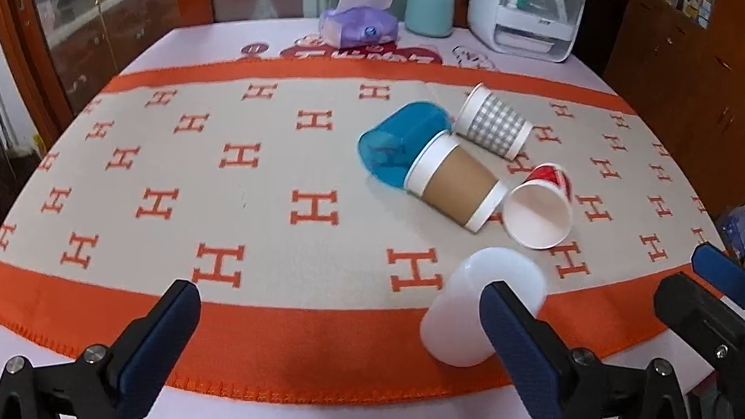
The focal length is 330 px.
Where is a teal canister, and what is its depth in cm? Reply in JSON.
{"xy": [429, 14], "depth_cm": 64.0}
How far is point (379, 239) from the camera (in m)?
0.30
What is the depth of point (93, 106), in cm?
48.3
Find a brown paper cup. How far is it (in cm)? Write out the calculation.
Position in the image: (447, 178)
Edge pixels: (437, 210), (474, 157)
Span in the image = √((474 − 437)² + (210 − 157)²) = 65 px
Actual span ≈ 6.0 cm
Distance from the camera = focal length × actual span / span in the image = 330 × 6.0 / 65 = 30.5 cm
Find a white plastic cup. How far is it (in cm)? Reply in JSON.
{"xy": [453, 334], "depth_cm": 19.5}
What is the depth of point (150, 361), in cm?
7.3
